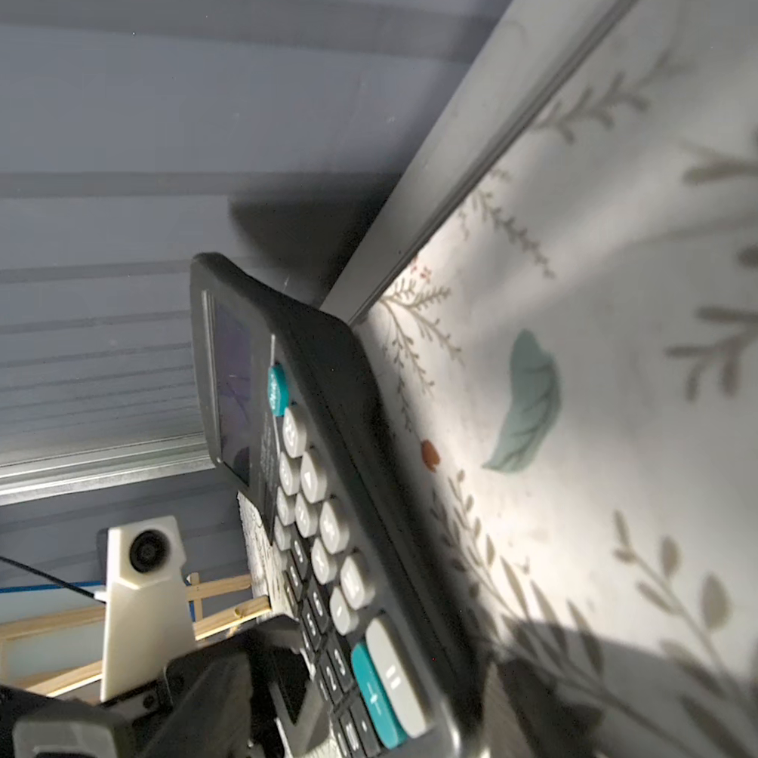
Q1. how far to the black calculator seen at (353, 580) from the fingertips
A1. About 0.020 m.

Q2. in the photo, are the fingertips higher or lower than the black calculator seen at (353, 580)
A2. Lower.

